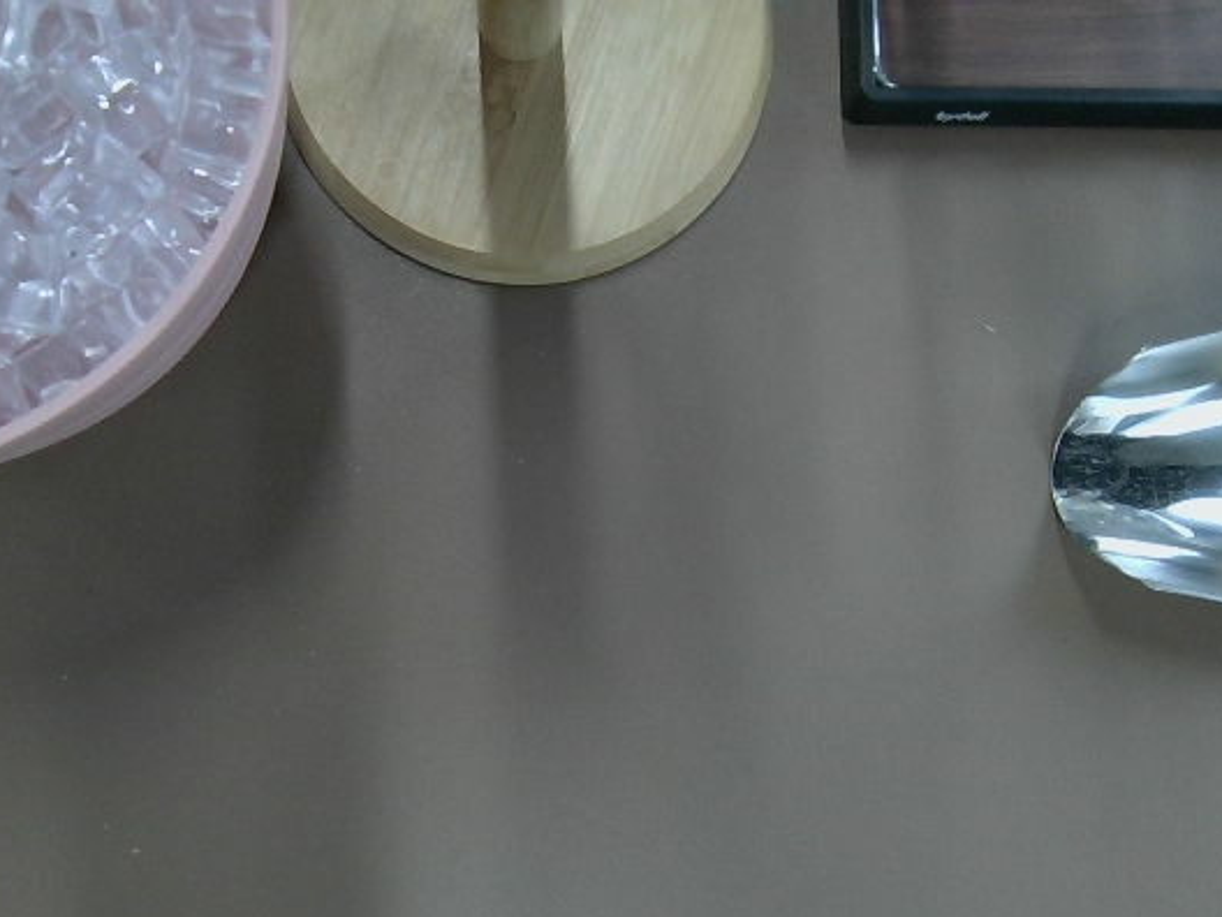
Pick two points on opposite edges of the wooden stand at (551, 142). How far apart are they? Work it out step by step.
Actual size ≈ 13.6 cm
Edges: (297, 142), (748, 142)
Apparent size = 748 - 297 = 451 px
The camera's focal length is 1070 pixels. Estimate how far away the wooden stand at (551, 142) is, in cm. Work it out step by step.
Distance from the camera = focal length · actual size / apparent size = 1070 · 13.6 / 451 = 32.3 cm
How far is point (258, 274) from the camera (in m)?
0.323
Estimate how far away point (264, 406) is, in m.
0.320
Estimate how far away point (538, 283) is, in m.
0.324
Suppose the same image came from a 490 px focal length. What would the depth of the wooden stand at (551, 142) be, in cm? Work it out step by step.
Distance from the camera = focal length · actual size / apparent size = 490 · 13.6 / 451 = 14.8 cm
